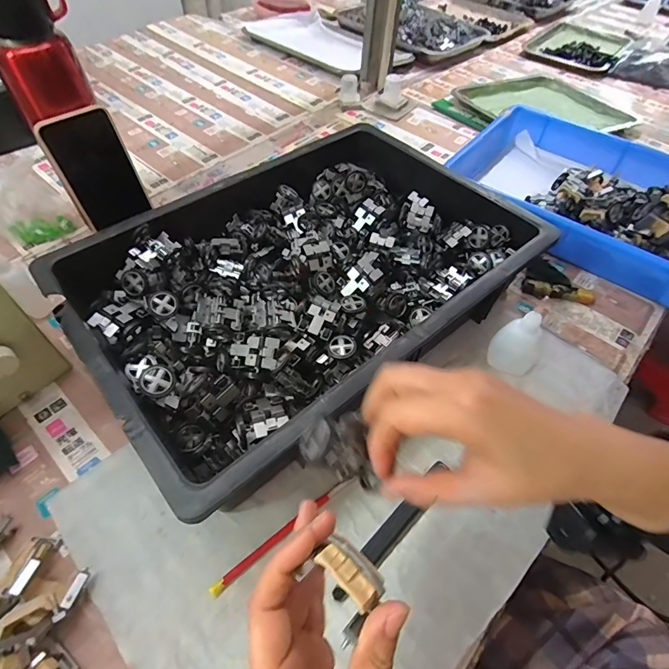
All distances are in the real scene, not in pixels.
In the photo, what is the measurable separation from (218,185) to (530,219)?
0.351m

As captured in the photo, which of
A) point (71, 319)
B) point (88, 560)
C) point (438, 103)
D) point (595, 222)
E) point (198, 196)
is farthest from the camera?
point (438, 103)

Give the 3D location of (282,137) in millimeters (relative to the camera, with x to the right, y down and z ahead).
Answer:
(-90, -340, 702)

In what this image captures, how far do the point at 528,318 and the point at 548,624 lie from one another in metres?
0.276

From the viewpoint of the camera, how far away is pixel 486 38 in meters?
1.008

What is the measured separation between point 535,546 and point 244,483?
0.238 meters

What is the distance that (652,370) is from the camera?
3.595 ft

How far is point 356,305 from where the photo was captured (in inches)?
16.18

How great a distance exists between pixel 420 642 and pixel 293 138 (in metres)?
0.708

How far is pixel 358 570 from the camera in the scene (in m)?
0.189

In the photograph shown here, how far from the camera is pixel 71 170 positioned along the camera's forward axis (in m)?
0.442

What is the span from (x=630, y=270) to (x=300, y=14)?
3.294ft

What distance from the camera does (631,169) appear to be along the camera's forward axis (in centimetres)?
59.8

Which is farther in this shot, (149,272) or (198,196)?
(198,196)

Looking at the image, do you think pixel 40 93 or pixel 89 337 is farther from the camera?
pixel 40 93

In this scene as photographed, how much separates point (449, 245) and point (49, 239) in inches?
20.12

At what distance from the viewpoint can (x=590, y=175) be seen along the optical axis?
1.863 feet

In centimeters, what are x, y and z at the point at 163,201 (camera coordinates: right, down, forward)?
(-25.2, -19.6, 59.8)

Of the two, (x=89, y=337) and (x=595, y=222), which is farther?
(x=595, y=222)

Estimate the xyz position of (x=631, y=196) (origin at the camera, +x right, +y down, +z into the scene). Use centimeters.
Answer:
(38.8, -18.0, 53.1)

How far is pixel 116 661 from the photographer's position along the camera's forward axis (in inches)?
11.04

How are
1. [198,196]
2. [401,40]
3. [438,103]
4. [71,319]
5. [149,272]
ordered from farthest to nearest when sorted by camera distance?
1. [401,40]
2. [438,103]
3. [198,196]
4. [149,272]
5. [71,319]

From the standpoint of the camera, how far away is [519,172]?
2.146 feet
